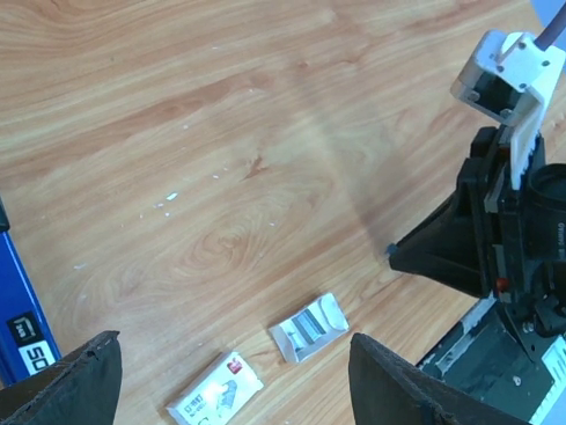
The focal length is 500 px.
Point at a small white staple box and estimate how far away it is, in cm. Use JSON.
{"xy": [227, 385], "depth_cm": 31.0}
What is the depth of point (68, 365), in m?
0.112
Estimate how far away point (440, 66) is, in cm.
50.7
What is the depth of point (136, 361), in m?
0.305
